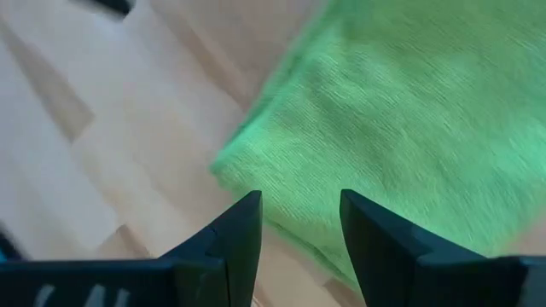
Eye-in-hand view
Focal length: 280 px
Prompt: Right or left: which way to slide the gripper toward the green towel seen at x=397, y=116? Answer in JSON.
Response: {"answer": "right"}

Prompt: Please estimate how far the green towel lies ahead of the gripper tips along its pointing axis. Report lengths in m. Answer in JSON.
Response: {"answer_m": 0.061}

